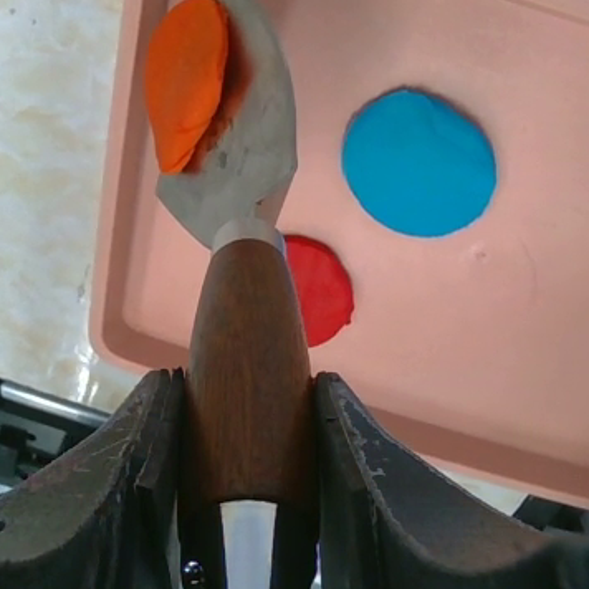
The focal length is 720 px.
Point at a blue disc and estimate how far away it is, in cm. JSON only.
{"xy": [416, 156], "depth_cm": 29.5}
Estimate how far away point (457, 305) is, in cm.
34.0
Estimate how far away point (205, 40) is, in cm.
23.0
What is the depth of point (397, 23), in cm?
27.5
